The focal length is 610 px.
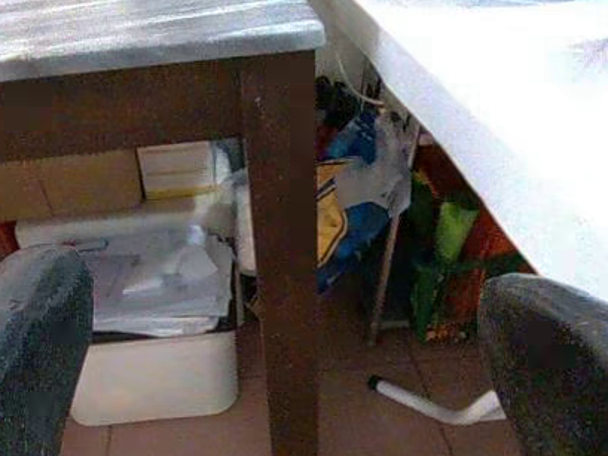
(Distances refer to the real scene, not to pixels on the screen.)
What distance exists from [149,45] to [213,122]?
8.9 cm

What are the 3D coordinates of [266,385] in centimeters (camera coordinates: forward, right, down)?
(71.2, -4.6, 18.8)

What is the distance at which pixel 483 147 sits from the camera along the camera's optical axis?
0.302m

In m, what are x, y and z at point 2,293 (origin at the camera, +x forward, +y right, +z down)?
(0.075, -0.040, 0.009)

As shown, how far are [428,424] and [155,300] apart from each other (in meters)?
0.511

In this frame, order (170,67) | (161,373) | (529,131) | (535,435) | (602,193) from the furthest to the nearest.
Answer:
(161,373) > (170,67) > (529,131) > (602,193) > (535,435)

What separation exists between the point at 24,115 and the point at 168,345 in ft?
1.728

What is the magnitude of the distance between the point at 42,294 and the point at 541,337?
69 mm

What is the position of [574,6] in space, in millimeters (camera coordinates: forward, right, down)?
(476, 202, -167)

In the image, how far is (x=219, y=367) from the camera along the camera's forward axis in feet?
3.199

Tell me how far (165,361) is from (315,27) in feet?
2.134

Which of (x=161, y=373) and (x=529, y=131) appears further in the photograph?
(x=161, y=373)

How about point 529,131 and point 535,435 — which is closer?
point 535,435

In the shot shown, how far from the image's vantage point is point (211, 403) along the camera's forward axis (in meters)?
1.031

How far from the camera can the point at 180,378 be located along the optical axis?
97.5 centimetres

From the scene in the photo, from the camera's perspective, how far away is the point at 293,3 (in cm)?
51.4

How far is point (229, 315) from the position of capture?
0.930 metres

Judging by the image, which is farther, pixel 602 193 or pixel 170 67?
pixel 170 67

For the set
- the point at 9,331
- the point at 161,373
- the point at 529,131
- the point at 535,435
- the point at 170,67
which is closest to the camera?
the point at 9,331

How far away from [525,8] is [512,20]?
0.122 ft

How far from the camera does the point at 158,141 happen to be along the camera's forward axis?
0.514m

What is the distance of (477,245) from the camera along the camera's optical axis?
1.002 meters

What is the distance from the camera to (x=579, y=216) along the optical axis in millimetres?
226
